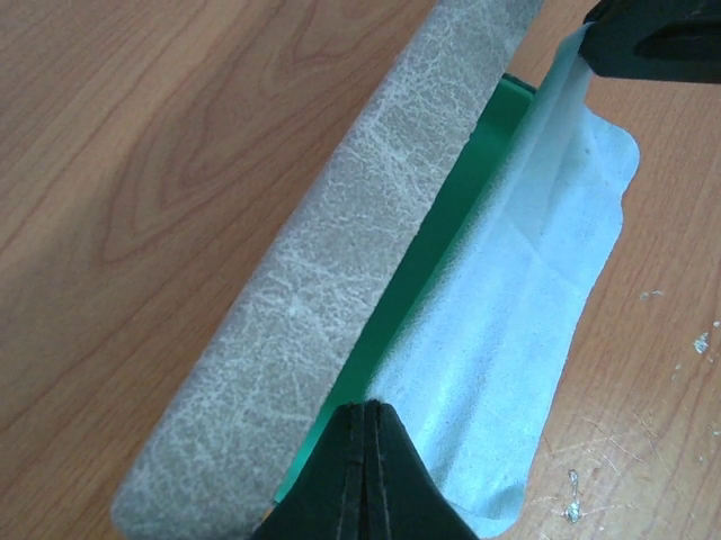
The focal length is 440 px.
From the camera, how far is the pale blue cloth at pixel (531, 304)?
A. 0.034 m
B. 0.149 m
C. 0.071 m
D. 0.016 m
B
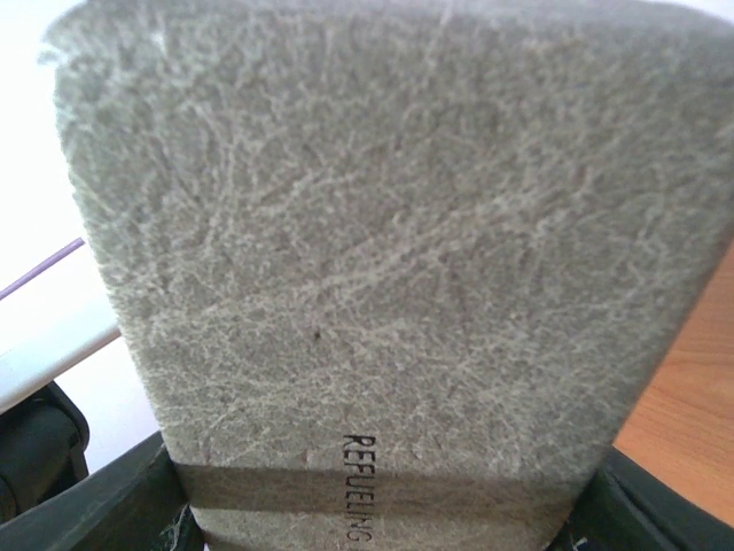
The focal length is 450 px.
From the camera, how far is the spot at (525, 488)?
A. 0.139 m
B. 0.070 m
B
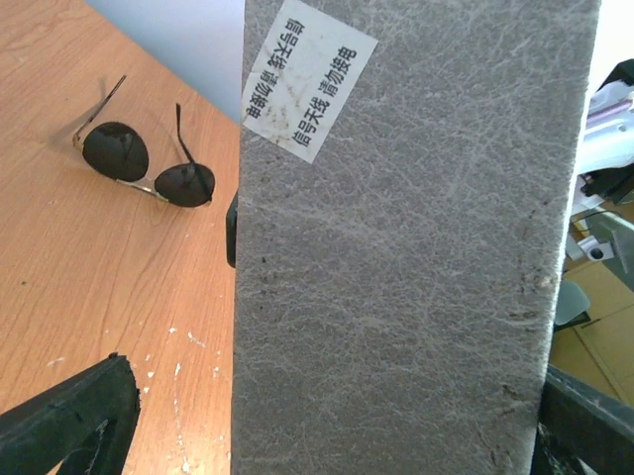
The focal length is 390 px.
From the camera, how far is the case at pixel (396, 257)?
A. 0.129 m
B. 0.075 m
B
